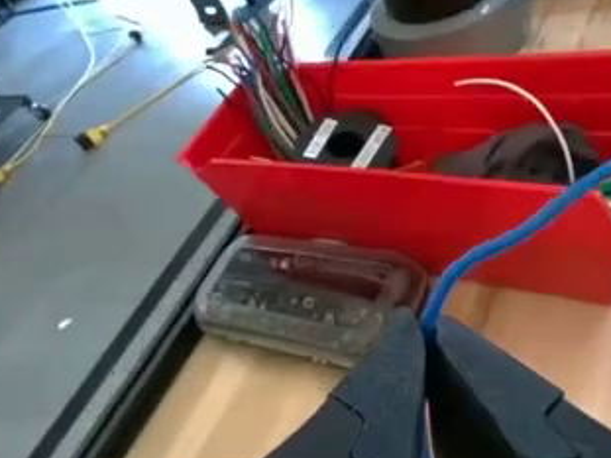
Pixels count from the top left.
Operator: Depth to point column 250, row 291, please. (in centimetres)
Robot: 42.8cm
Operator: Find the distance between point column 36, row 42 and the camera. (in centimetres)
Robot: 397.5cm
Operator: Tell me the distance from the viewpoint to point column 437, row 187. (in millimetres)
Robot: 319mm
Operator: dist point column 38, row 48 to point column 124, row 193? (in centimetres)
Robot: 202.9cm
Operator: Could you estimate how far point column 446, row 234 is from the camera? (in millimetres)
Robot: 351mm
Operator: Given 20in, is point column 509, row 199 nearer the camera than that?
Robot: yes
